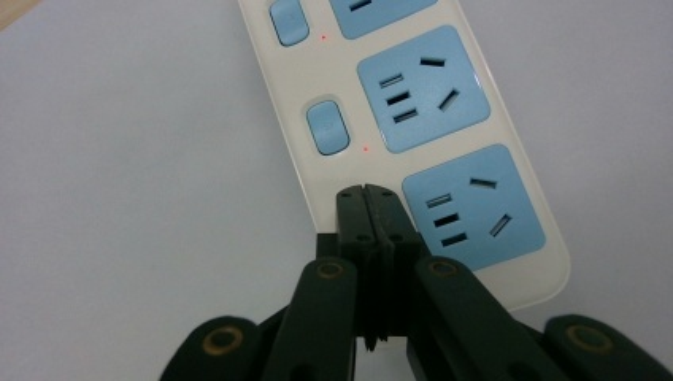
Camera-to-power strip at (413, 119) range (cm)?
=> approximately 11.1 cm
